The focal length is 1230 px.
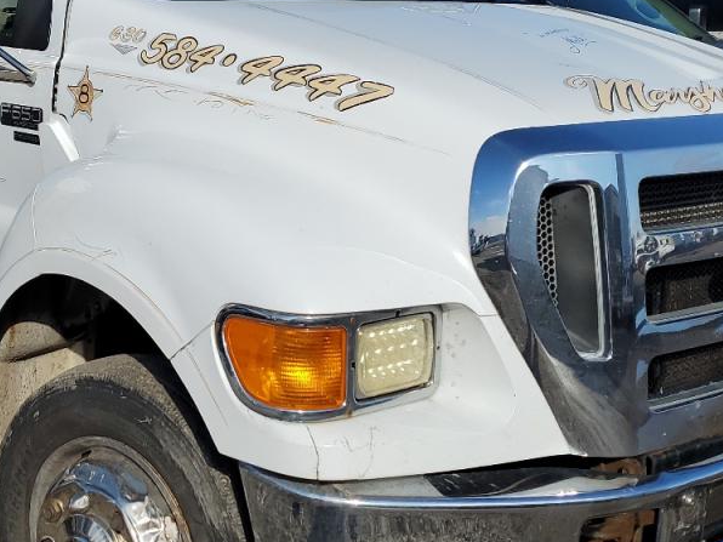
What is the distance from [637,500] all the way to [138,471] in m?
1.08

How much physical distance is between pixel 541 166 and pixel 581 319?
309 mm

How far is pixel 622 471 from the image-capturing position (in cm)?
255

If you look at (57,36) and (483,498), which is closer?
(483,498)

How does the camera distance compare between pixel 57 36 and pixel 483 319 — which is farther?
pixel 57 36

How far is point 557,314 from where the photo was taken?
2456 millimetres

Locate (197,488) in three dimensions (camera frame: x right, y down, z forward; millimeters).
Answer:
(-353, 467, 2623)

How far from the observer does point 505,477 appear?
2.52 meters

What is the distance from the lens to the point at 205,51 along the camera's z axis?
9.87 ft

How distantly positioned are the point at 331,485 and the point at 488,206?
2.06 feet

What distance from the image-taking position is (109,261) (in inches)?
109

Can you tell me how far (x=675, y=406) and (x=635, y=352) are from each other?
0.17m

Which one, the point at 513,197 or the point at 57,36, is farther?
the point at 57,36

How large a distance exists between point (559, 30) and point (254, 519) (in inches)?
61.6

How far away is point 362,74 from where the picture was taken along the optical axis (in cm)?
280

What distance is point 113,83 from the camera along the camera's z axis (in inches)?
124

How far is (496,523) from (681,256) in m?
0.65

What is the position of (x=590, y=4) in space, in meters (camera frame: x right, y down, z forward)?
(1.42, -1.68, 7.93)

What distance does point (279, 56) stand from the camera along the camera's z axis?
2902 millimetres

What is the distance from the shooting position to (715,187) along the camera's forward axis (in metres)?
2.72

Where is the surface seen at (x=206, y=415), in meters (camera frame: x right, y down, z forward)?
(-0.32, 0.30, 2.54)
